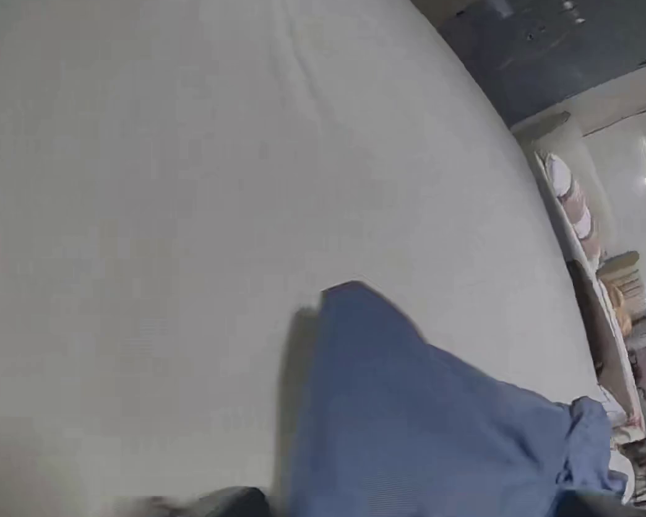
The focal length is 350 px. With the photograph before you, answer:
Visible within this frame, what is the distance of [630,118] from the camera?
221.2cm

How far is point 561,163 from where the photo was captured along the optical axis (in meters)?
2.46

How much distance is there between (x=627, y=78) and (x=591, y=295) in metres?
2.13

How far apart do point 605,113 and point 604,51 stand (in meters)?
0.62

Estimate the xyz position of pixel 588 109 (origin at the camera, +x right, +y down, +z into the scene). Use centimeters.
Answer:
(215.2, -147.2, 234.3)

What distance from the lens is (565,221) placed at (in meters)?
1.98

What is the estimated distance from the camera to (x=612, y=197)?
2864mm

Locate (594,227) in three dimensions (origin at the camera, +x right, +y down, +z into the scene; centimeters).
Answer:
(260.6, -44.6, 276.9)

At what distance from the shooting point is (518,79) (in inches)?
93.77

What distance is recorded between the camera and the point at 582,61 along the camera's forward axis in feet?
6.79

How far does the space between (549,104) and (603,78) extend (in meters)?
0.55

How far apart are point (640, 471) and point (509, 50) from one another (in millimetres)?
7973

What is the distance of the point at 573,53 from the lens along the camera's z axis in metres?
2.05

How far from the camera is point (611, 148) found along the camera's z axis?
98.40 inches

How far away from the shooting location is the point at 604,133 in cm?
242.0

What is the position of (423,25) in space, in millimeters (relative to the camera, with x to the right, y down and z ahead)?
(212, -629, 794)
